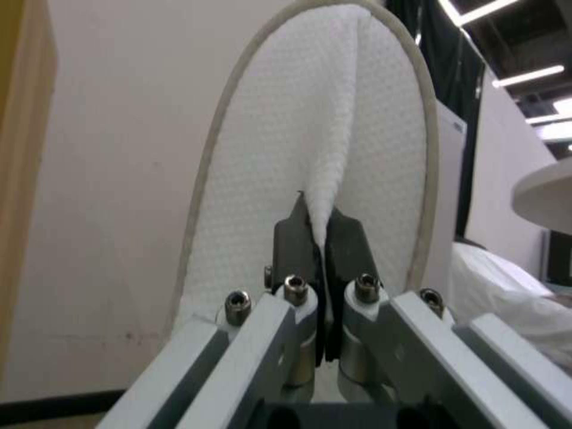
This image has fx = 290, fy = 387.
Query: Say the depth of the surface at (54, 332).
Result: 94.7 cm
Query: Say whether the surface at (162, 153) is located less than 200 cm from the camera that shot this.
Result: yes
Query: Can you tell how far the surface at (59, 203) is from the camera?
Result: 93.8 cm
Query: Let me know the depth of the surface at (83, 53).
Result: 93.9 cm
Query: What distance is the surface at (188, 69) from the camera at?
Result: 111.1 cm
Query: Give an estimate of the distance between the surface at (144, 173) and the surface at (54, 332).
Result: 48.9 cm
